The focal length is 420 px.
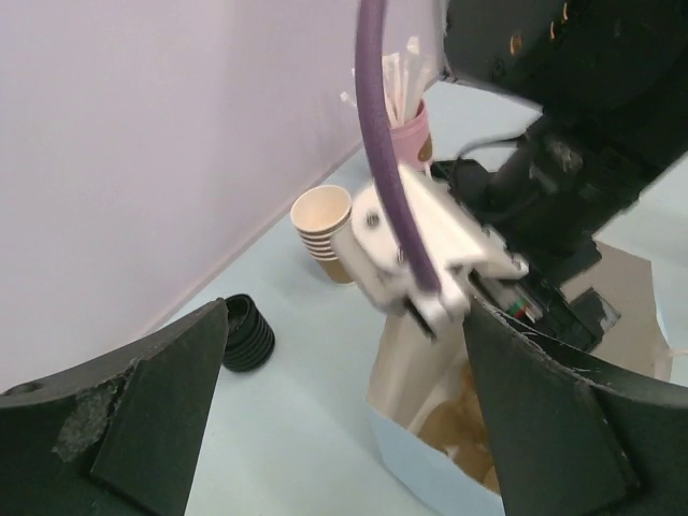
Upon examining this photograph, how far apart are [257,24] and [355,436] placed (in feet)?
2.065

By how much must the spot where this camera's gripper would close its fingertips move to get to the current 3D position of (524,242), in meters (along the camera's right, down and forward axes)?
(0.086, -0.027, 0.051)

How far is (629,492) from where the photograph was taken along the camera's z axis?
0.217 feet

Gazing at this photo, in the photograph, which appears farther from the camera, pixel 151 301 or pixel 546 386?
pixel 151 301

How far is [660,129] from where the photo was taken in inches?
5.99

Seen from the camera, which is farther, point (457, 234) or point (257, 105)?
point (257, 105)

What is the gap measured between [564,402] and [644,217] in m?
0.668

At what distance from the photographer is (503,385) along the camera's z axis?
11.2 centimetres

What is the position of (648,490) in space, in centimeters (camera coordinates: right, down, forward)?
(4.5, 3.4, 6.2)

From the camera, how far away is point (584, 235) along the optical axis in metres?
0.194

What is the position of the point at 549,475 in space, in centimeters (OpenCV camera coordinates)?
(4.2, 4.5, 8.7)

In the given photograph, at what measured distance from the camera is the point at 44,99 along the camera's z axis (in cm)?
51.3

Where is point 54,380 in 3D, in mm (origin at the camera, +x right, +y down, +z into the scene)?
(-58, 24, 83)

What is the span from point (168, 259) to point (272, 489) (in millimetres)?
414

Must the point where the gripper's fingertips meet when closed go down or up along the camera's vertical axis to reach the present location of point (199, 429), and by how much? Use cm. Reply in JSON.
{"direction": "down", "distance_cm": 3.2}

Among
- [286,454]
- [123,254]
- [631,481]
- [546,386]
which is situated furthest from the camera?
[123,254]

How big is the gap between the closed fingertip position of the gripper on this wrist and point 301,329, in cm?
51.4

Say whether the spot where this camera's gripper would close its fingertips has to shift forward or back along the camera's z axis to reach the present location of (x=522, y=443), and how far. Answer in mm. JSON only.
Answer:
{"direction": "back", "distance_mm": 49}

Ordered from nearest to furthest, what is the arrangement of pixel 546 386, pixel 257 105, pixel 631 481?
pixel 631 481
pixel 546 386
pixel 257 105

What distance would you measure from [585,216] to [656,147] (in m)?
0.037

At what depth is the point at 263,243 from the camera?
0.799 metres

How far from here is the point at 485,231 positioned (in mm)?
191

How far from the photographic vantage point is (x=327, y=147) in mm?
871

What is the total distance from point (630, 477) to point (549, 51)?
0.355ft

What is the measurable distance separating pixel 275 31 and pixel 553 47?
67.4 cm

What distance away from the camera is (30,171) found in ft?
1.750
